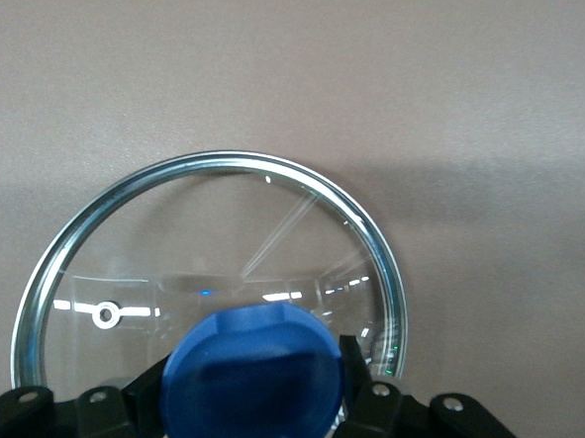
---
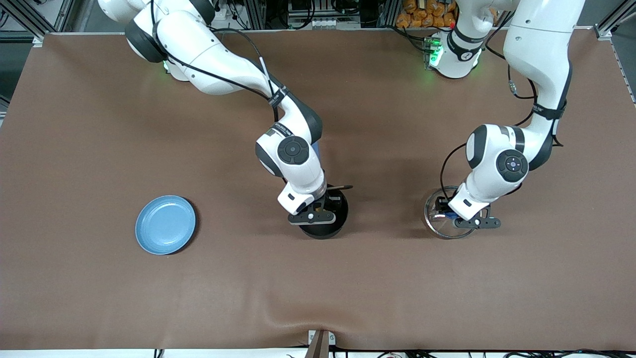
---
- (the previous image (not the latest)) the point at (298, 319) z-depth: 130 mm
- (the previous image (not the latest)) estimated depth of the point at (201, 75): 192 mm
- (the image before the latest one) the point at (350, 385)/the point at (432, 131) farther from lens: the point at (432, 131)
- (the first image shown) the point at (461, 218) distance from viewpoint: 201 mm
